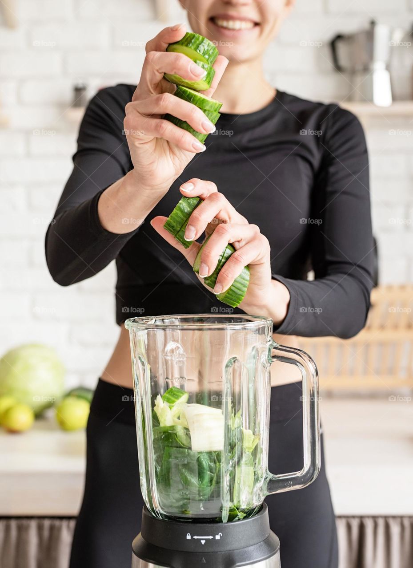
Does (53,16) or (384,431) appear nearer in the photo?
(384,431)

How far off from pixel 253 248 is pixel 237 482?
19 centimetres

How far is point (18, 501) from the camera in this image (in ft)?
3.67

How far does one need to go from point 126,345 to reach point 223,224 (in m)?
0.33

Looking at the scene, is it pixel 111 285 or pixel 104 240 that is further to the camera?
pixel 111 285

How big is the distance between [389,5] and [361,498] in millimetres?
1299

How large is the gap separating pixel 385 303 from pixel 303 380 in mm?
1165

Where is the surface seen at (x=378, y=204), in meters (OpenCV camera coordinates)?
(0.48, -0.22, 1.70)

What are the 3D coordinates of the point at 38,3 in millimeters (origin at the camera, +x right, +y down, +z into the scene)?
(-457, -766, 1675)

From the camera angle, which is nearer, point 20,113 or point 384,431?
point 384,431

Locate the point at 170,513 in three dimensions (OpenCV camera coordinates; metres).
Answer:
(-0.03, 0.17, 0.46)

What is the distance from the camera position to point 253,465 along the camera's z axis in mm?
478

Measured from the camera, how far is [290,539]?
0.74m

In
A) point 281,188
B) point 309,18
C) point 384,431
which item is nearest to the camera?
point 281,188

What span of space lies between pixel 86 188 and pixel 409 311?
1110 mm

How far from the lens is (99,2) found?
5.42 ft

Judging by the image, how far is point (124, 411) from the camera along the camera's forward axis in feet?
2.47

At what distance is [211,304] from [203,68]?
36 cm

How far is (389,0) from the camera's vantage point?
5.47 feet

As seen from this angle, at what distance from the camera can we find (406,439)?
1248 mm

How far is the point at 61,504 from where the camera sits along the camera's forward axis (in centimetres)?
112

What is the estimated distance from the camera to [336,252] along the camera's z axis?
0.79 meters

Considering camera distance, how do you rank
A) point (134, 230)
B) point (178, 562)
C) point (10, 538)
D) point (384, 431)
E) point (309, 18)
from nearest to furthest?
point (178, 562) → point (134, 230) → point (10, 538) → point (384, 431) → point (309, 18)
